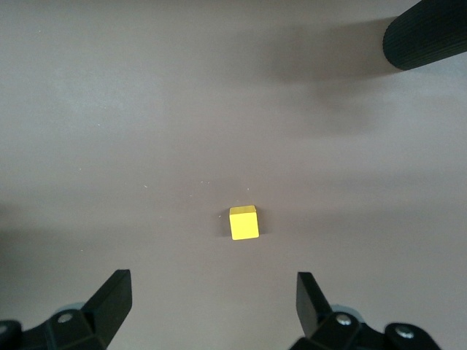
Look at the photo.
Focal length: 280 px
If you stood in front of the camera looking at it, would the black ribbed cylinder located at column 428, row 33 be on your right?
no
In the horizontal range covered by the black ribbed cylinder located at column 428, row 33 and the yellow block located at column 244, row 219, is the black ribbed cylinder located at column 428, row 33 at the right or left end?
right
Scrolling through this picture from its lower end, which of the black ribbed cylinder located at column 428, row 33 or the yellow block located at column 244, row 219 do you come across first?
the yellow block
